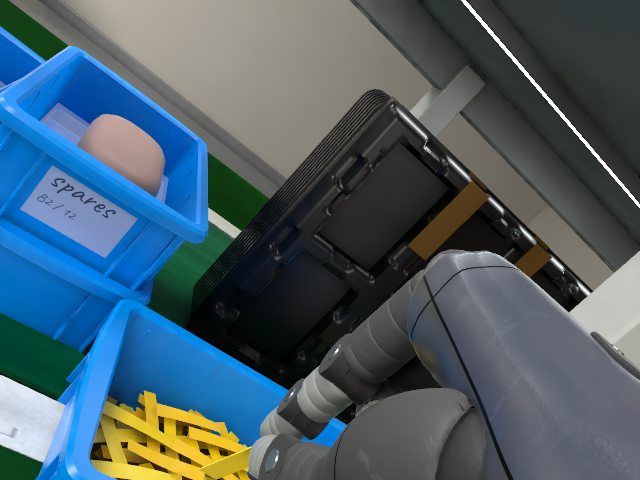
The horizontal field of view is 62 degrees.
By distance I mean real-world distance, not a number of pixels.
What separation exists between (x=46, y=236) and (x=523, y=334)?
0.309 metres

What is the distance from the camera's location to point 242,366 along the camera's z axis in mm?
368

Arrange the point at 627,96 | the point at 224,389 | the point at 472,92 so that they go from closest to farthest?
the point at 224,389
the point at 627,96
the point at 472,92

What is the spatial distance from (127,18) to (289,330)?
13.152 ft

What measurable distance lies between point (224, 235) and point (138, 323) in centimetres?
39.7

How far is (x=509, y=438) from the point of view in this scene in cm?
8.2

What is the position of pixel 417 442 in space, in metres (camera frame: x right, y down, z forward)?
(0.017, 0.036, 0.095)

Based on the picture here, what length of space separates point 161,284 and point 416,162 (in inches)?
10.46

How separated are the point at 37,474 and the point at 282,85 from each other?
164.88 inches

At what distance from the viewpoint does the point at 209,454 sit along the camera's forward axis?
1.131 feet

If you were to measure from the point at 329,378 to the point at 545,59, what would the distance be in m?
0.414

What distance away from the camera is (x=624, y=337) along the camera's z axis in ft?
1.040

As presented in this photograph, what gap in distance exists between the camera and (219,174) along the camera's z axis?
36.40 inches

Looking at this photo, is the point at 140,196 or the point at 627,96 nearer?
the point at 140,196

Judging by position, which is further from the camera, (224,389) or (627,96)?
(627,96)

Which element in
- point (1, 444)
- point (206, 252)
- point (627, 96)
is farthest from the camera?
point (206, 252)

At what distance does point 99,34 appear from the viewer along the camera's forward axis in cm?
388.3

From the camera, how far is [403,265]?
0.481m

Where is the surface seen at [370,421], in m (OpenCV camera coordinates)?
(0.010, 0.036, 0.107)

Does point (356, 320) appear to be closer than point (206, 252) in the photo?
Yes

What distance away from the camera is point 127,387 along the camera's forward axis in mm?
353

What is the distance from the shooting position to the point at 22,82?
1.040 feet

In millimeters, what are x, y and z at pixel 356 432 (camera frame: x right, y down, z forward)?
(7, 39, 109)
